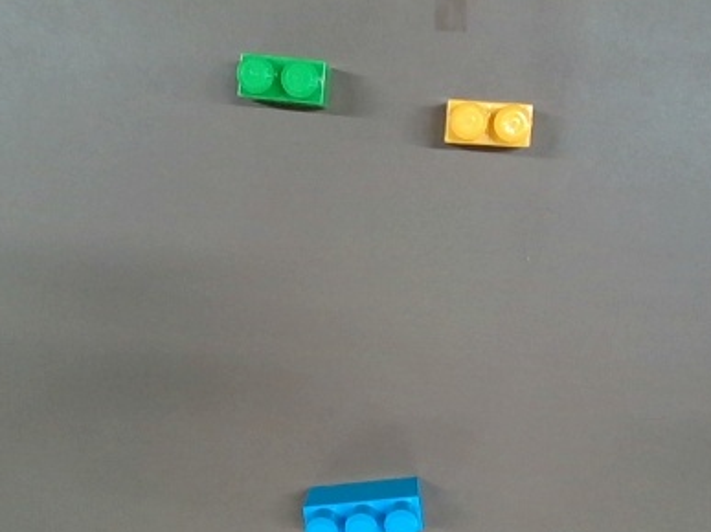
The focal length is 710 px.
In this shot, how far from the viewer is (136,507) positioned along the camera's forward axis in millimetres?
620

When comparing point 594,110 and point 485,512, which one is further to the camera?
point 485,512

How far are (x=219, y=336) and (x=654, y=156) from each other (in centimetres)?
37.6

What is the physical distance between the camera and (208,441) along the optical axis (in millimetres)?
606

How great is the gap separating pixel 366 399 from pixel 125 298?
215 millimetres

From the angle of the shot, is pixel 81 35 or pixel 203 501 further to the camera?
pixel 203 501

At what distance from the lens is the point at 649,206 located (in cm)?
55.1

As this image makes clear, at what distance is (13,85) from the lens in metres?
0.573

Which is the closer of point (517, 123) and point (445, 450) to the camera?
point (517, 123)

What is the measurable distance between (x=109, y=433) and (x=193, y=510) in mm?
98

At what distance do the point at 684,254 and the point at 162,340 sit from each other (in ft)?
1.408

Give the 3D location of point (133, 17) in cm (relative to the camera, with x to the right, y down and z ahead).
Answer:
(-17.0, -19.1, 55.9)

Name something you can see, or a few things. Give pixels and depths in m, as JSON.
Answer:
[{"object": "green brick", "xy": [280, 79], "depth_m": 0.520}]

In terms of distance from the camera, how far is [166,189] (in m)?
0.577

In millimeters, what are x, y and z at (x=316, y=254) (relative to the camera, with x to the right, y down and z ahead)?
(-30, -9, 576)

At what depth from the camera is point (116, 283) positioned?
59.1 cm

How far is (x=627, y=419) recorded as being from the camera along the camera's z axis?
1.895 ft

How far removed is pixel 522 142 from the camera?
0.514 meters
